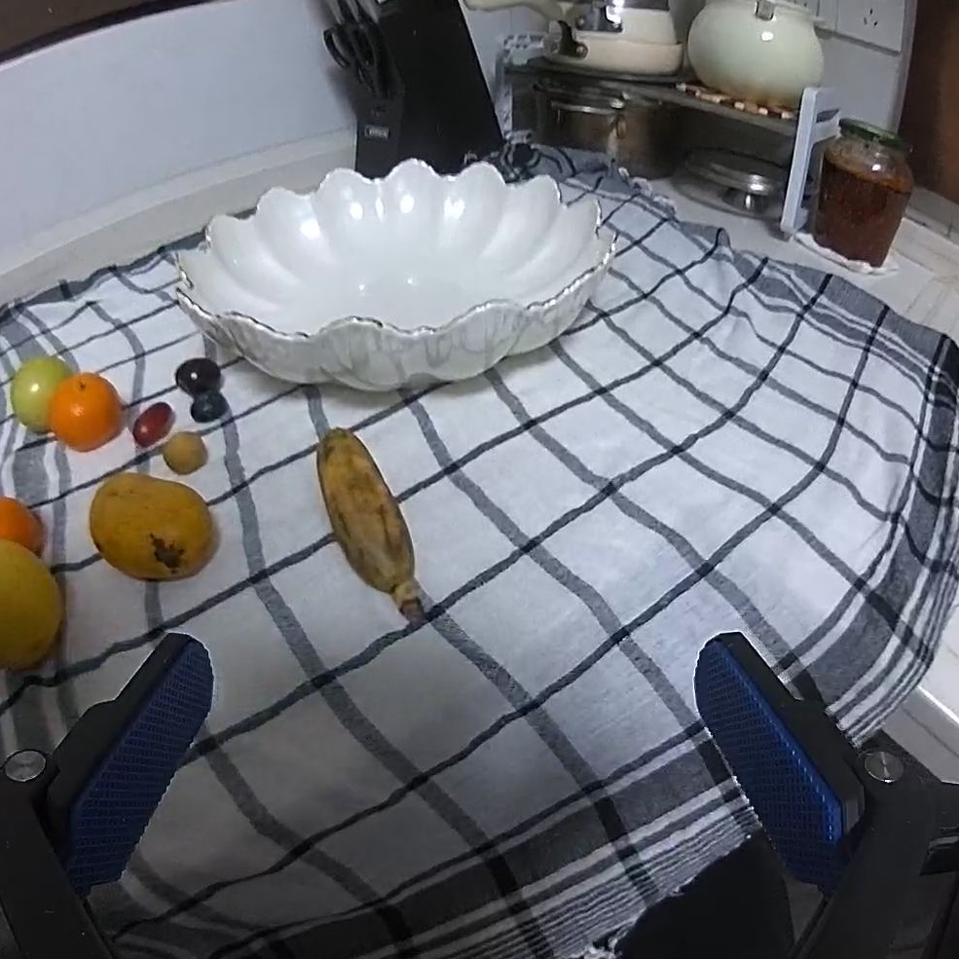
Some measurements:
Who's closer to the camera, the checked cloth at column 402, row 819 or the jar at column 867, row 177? The checked cloth
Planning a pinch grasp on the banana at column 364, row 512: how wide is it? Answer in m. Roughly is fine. 0.03 m
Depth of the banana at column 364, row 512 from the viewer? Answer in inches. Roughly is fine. 10 in
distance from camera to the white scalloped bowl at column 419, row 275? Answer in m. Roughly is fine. 0.45 m
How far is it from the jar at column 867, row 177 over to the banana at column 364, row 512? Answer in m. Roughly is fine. 0.56 m
